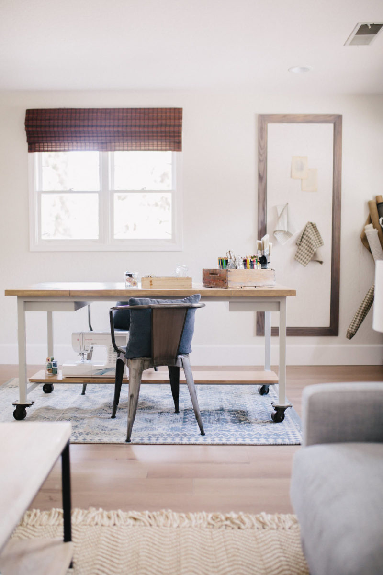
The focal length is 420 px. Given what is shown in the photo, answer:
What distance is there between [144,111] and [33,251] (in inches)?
66.8

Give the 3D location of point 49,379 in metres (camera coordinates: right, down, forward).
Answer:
(-0.94, 0.61, 2.78)

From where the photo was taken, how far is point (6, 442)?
45.0 inches

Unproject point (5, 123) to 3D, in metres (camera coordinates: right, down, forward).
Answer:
(-1.77, -1.56, 4.00)

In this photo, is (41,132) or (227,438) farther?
(41,132)

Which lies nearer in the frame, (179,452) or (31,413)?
(179,452)

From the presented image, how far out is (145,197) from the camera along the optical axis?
4.07 m

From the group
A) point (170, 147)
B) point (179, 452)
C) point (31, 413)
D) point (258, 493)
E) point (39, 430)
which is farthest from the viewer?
point (170, 147)

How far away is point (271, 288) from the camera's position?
8.65 feet

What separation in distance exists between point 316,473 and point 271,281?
5.37 feet

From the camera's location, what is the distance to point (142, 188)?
160 inches

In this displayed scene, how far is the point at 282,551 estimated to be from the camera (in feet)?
4.75

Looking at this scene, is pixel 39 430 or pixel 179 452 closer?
pixel 39 430

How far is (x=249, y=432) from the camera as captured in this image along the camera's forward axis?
2461mm

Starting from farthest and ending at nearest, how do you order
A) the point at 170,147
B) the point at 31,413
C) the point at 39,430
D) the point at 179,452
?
the point at 170,147 > the point at 31,413 > the point at 179,452 > the point at 39,430

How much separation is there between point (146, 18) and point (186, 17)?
0.26 metres

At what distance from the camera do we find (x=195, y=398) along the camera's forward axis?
7.77ft

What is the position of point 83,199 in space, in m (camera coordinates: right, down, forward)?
(-1.06, -0.86, 4.10)

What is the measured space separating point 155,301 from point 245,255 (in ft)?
6.49

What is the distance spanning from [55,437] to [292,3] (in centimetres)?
269

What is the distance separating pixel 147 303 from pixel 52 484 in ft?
3.18

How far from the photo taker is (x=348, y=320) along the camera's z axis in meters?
4.08

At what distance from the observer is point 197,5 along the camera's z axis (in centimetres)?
254
